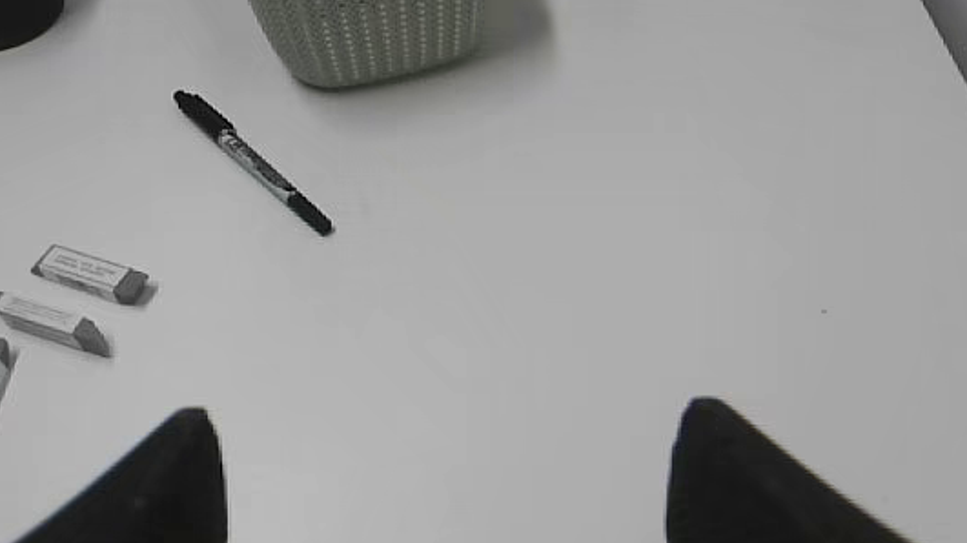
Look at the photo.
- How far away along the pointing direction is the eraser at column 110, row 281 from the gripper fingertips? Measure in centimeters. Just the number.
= 29.4
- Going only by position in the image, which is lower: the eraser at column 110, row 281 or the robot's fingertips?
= the robot's fingertips
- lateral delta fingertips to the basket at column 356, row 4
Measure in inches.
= left: 1.7
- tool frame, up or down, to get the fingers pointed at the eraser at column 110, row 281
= down
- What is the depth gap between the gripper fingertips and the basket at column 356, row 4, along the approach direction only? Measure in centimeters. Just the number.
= 40.0
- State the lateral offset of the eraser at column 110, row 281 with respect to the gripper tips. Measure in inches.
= left: 6.2
